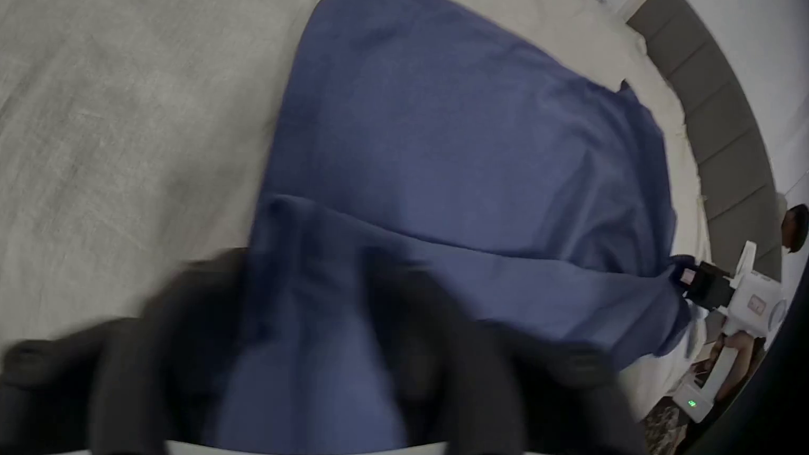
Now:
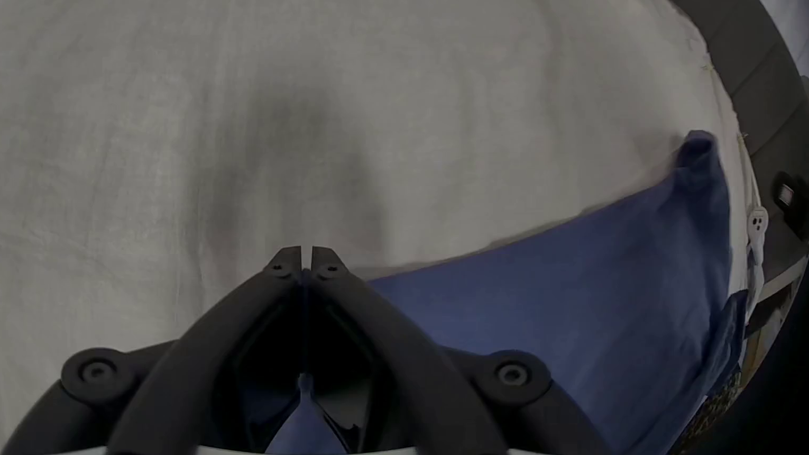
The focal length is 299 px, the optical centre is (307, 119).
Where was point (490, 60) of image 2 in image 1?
[497, 8]
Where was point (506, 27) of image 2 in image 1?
[511, 1]
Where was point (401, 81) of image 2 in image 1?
out of view
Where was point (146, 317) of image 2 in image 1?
[279, 23]
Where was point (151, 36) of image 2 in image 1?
out of view
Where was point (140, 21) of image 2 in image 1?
out of view
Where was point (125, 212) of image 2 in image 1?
out of view
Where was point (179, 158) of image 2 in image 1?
out of view
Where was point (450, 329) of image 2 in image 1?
[466, 99]
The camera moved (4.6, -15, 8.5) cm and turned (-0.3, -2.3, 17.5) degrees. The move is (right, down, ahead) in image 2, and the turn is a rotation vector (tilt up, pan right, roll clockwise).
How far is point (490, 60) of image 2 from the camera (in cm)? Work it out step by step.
Match in image 1: (497, 8)
Lens distortion: too large to triangulate
Depth ≈ 19.5 cm
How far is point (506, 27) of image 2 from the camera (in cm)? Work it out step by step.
Match in image 1: (511, 1)
Lens distortion: too large to triangulate
Depth ≈ 21.7 cm
